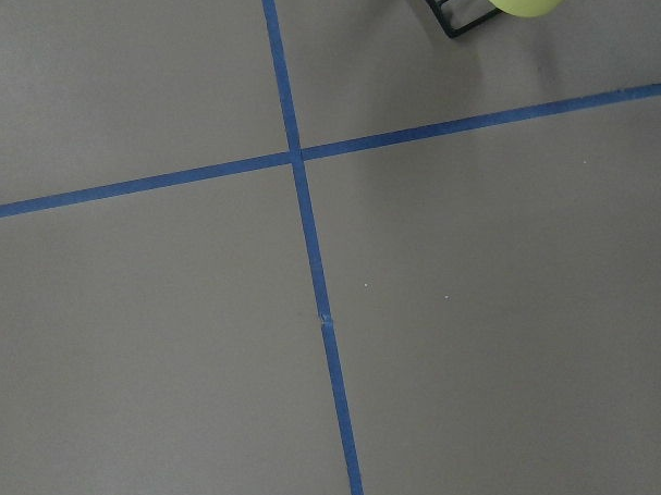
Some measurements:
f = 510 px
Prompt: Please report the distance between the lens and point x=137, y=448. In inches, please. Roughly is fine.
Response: Point x=137, y=448 sits about 16 in away.

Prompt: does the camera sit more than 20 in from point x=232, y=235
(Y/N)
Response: N

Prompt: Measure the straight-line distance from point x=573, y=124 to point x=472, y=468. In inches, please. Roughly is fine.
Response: Somewhere around 11 in.

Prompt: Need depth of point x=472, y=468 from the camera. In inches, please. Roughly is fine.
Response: Looks like 16 in.

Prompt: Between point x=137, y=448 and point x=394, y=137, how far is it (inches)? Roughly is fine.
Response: My estimate is 13 in.

